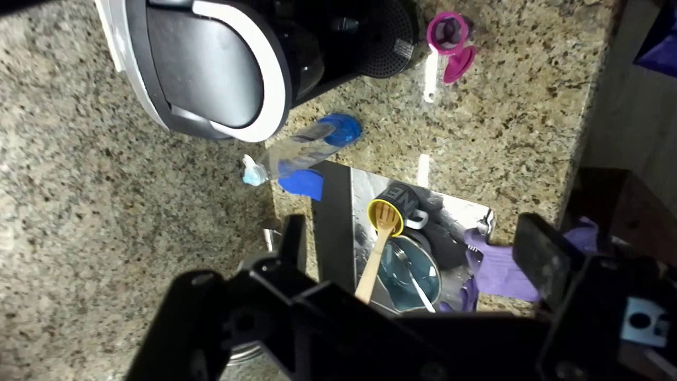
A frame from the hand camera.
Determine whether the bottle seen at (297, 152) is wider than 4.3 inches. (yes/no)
No
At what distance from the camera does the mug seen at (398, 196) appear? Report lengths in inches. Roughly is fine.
34 inches
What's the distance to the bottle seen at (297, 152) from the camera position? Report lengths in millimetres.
640 millimetres
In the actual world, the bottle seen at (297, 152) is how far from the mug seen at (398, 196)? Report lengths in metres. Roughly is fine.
0.31 metres
